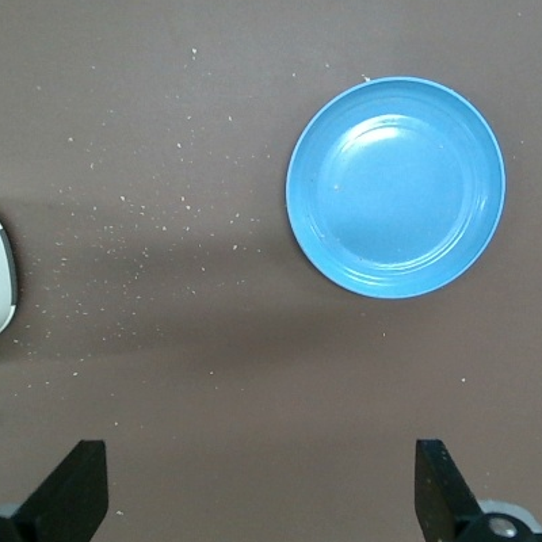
Before I do anything, I need to know how wide the blue plate is. Report lengths in cm. Return JSON.
=> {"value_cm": 19.8}
